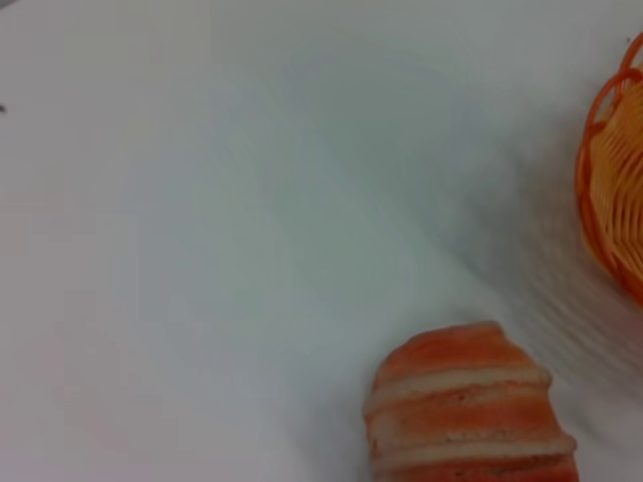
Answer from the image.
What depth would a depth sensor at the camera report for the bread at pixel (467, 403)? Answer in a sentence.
The camera is separated from the bread at pixel (467, 403) by 18.5 cm.
